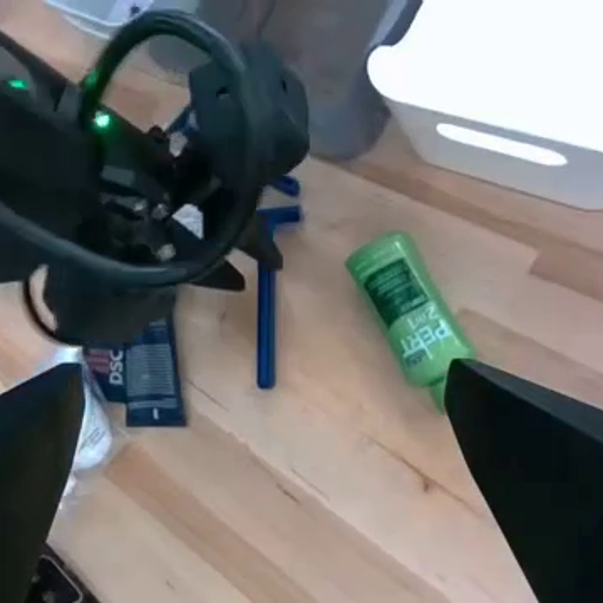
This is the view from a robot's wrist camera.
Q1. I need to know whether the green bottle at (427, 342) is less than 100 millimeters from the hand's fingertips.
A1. No.

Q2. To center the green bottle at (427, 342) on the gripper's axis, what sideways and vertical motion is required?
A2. 90 millimeters right, 62 millimeters down.

